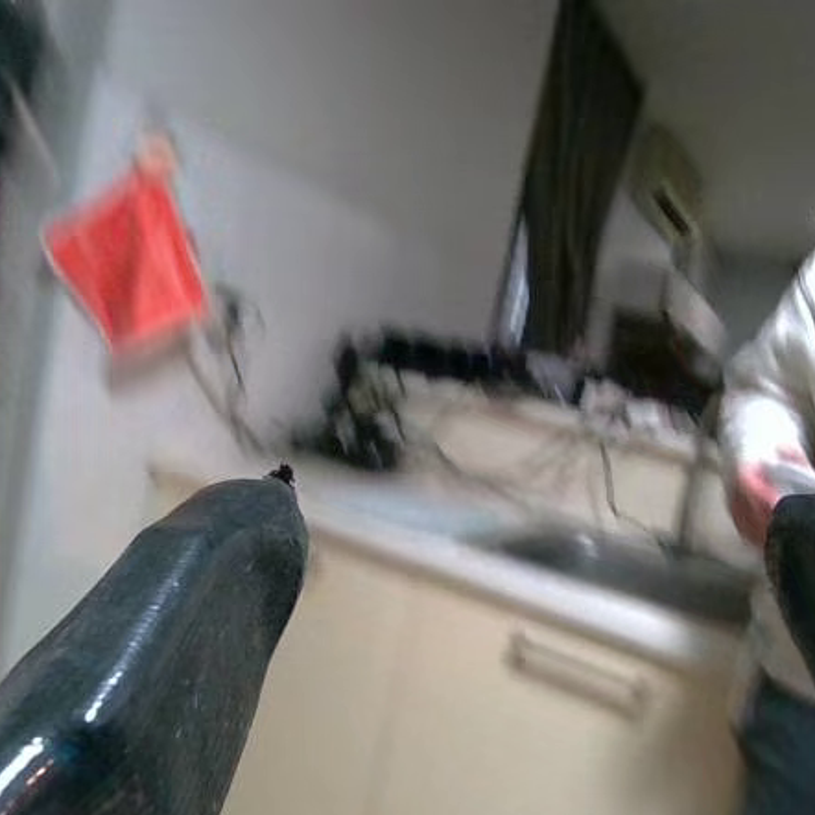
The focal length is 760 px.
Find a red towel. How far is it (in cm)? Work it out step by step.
Pixel: (120, 249)
Opposite edges: (96, 200), (183, 325)
Size in the image = √((183 − 96)² + (325 − 200)²) = 152 px
Real size ≈ 19.8 cm
Depth = focal length × real size / size in the image = 760 × 19.8 / 152 = 99.0 cm
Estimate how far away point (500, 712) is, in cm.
94.7
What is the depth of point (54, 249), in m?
0.970
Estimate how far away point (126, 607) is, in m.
0.065
